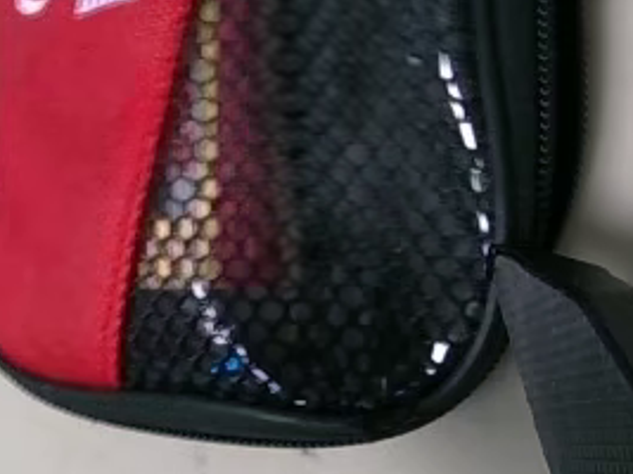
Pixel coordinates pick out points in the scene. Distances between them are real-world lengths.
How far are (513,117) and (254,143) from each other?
0.041 metres

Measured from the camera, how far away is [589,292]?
4.23 inches

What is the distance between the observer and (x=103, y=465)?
20.1 cm

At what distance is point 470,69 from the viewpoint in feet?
0.467

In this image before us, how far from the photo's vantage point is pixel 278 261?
0.152m

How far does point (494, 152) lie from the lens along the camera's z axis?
0.142 meters

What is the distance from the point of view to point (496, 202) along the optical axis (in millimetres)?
142

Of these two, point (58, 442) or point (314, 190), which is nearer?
point (314, 190)

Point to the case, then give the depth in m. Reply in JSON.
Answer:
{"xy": [205, 155], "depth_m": 0.155}

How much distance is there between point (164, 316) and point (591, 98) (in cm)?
7.8

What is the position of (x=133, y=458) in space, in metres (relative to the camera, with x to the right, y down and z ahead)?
(-0.039, 0.047, 0.197)

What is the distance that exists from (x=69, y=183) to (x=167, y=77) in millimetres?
28

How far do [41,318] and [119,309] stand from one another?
0.018 m

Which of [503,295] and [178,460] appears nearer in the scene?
[503,295]

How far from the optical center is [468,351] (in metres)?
0.145

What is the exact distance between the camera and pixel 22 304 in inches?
6.77

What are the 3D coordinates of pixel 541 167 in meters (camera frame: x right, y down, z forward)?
(0.034, -0.010, 0.144)
